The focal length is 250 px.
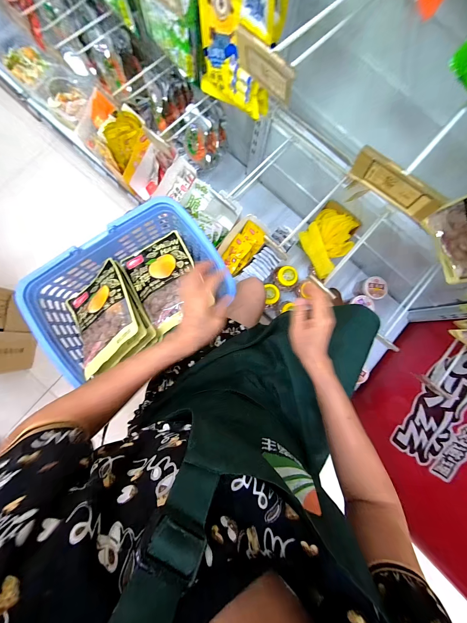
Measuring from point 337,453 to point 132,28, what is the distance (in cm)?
100.5

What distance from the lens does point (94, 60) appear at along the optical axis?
81.3 centimetres

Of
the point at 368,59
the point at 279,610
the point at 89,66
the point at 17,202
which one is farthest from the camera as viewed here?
the point at 17,202

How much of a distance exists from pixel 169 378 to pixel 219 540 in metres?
0.40

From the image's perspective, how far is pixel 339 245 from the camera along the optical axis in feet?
2.87

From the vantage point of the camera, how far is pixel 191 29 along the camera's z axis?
47.0 centimetres

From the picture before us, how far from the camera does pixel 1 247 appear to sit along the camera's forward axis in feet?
5.22

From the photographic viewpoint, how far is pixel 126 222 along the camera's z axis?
52.8cm

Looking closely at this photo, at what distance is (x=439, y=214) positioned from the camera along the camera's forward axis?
520 millimetres

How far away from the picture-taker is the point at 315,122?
0.65 meters

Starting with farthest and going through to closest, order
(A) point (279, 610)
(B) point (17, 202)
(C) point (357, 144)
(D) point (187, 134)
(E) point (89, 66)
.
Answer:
(B) point (17, 202) → (E) point (89, 66) → (D) point (187, 134) → (C) point (357, 144) → (A) point (279, 610)

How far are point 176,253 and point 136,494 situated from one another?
20.70 inches

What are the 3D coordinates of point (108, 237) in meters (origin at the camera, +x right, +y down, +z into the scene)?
(-0.273, -0.161, 0.535)

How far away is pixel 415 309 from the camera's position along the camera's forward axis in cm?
104.0

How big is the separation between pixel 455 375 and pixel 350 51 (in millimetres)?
859

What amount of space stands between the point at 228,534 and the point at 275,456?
0.11 meters

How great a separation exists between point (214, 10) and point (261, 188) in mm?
723

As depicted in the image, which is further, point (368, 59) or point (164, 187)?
point (164, 187)

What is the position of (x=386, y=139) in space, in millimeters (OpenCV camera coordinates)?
(363, -408, 583)

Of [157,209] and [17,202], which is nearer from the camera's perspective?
[157,209]

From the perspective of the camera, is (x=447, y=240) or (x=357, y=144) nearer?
(x=447, y=240)

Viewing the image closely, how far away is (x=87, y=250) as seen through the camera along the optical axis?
528 mm

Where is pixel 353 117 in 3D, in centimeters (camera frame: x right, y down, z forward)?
(29.3, -47.2, 59.8)
